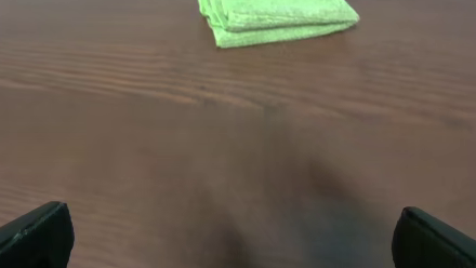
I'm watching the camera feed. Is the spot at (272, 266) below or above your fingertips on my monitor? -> below
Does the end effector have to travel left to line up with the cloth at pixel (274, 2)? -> no
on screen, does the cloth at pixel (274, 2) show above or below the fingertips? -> above
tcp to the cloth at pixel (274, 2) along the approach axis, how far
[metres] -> 0.321
